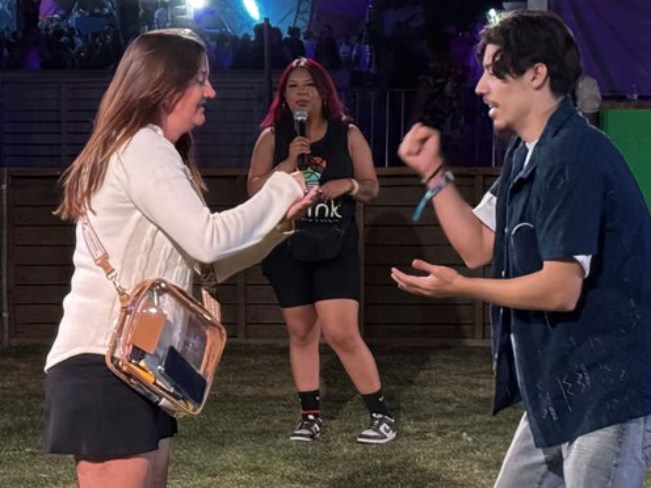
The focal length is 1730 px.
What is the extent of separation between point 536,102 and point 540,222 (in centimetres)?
35

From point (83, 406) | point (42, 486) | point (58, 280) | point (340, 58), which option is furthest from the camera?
point (340, 58)

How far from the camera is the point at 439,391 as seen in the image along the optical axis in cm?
1032

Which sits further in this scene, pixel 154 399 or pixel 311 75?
pixel 311 75

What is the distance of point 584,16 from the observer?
1811 centimetres

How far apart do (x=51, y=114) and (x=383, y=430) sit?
35.8 feet

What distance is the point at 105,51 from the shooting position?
23013 mm

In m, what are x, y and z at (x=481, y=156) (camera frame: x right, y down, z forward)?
(1.48, -0.83, 16.50)

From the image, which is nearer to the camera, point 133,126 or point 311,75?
point 133,126

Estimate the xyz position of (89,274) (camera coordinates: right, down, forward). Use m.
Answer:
(-0.60, 0.08, 4.41)

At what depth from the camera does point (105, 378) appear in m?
4.34

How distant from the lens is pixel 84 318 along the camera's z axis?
14.3 ft

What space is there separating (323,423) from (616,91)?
32.3 feet

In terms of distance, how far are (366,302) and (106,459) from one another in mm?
7901

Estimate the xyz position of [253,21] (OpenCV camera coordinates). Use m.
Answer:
(-1.72, -5.36, 41.69)

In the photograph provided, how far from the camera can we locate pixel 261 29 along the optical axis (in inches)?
852

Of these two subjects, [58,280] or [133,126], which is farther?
[58,280]

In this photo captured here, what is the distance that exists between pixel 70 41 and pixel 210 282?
800 inches

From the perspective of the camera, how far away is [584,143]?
14.3 feet

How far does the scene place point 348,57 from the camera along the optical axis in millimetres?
24122

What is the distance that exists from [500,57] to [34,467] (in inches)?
172

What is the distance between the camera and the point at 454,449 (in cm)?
863

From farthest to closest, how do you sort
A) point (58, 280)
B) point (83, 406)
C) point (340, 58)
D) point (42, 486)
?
point (340, 58) → point (58, 280) → point (42, 486) → point (83, 406)
